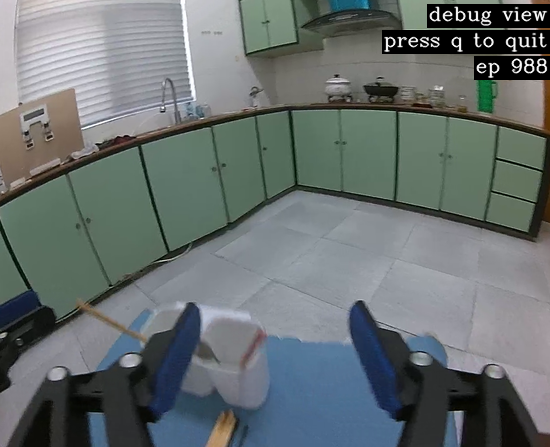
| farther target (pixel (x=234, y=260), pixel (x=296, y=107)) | pixel (x=296, y=107) |
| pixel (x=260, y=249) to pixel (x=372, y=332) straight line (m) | 1.54 |
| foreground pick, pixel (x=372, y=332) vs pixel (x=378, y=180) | pixel (x=372, y=332) |
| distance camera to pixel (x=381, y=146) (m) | 1.84 |
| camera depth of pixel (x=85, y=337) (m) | 1.03 |
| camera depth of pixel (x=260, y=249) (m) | 1.62 |
